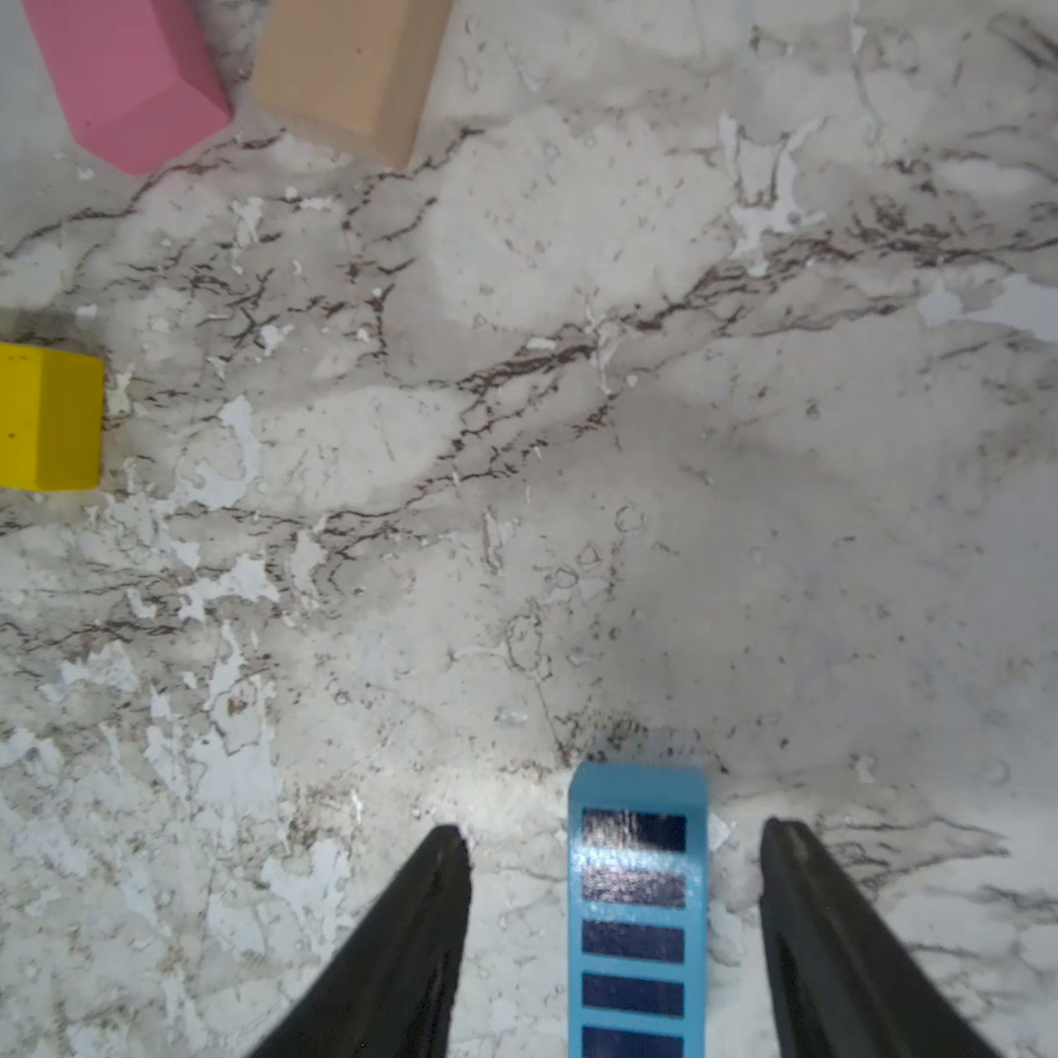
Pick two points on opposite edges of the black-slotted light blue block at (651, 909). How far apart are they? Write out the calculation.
Real size ≈ 2.7 cm
Edges: (569, 909), (706, 909)
Apparent size = 706 - 569 = 137 px
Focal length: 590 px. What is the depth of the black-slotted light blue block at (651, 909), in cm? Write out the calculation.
Depth = focal length × real size / apparent size = 590 × 2.7 / 137 = 11.6 cm
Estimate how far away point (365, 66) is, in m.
0.119
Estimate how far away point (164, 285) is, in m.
0.142
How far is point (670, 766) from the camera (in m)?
0.134
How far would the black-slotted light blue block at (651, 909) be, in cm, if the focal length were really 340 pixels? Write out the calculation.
Depth = focal length × real size / apparent size = 340 × 2.7 / 137 = 6.7 cm
